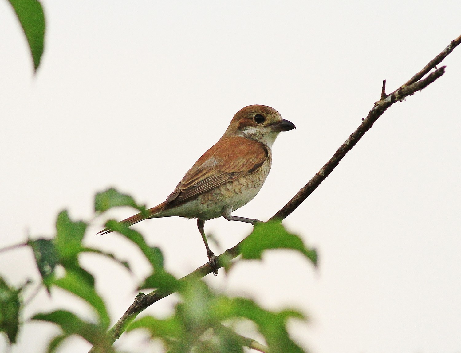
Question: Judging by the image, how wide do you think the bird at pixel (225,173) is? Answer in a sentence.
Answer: The bird at pixel (225,173) is roughly 61 mm across.

